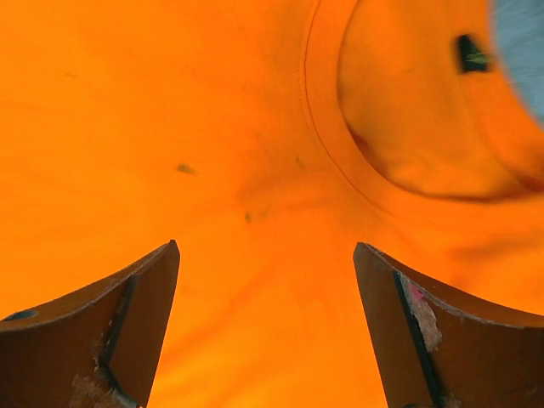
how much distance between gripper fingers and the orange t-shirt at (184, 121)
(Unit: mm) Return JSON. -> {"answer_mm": 98}
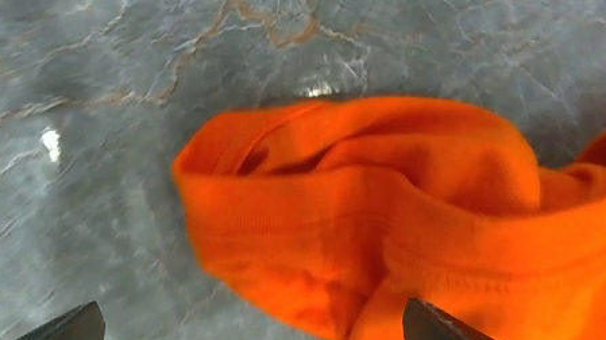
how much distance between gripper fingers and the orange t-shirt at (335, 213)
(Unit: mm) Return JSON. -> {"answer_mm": 44}
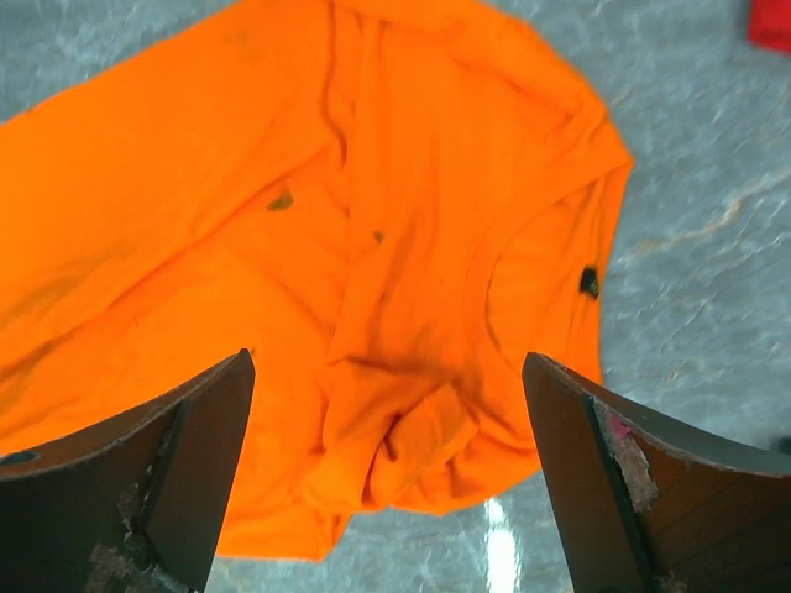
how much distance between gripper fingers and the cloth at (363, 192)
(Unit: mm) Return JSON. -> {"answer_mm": 218}
